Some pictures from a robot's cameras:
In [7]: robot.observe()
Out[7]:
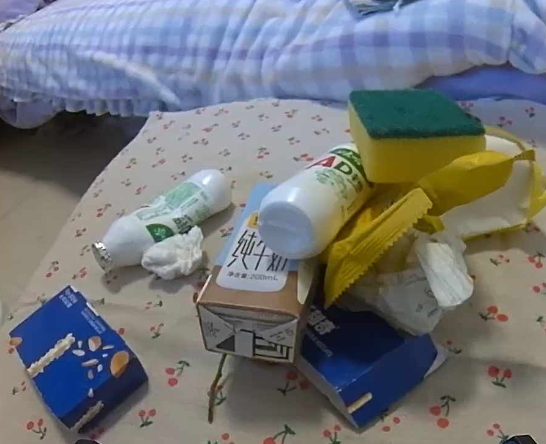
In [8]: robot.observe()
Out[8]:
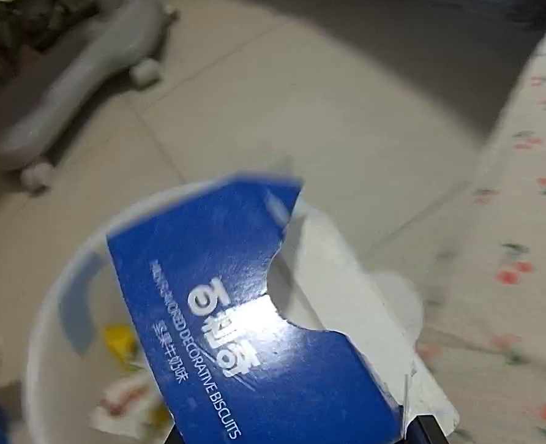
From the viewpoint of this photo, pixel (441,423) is 4 inches away.
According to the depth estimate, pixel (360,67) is 29 inches from the camera.
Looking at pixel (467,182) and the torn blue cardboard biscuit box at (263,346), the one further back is pixel (467,182).
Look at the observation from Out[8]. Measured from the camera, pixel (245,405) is 4 inches away.
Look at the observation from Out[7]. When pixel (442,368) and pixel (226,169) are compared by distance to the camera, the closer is pixel (442,368).
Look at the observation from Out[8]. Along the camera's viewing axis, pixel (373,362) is 4 inches out.
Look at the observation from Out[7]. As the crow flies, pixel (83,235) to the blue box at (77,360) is 7 inches.
